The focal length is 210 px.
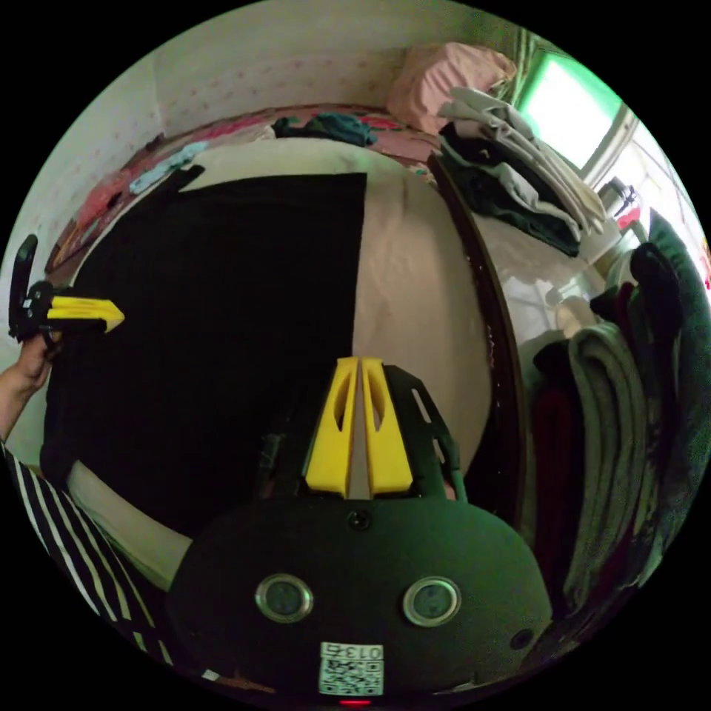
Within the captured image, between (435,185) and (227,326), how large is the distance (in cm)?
55.0

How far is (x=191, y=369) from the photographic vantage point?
214 mm

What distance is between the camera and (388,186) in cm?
34.6

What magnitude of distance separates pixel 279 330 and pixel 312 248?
0.137 m

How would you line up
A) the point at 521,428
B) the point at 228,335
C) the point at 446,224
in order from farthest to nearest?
the point at 446,224 > the point at 228,335 > the point at 521,428

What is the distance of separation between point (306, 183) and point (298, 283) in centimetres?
27.3

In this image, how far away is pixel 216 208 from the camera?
0.291m

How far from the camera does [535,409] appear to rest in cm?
17.2

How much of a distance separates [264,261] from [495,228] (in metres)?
0.385

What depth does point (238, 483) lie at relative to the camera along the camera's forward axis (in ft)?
0.618

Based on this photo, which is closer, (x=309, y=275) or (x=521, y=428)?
(x=521, y=428)

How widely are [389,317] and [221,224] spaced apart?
34.8 cm

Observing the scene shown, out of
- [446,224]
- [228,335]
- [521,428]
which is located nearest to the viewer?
[521,428]

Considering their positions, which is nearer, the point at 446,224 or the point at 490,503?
the point at 490,503

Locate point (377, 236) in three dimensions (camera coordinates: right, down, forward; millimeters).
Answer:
(33, -200, 295)

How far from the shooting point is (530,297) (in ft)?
0.779

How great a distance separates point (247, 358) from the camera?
0.225 m

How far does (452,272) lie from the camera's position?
0.292m

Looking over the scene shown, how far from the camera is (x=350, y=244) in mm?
284

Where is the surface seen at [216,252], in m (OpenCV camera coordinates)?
(-0.224, -0.175, 0.261)

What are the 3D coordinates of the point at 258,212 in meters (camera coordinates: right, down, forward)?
(-0.175, -0.267, 0.291)

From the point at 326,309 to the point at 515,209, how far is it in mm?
388

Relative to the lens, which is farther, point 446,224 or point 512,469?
point 446,224
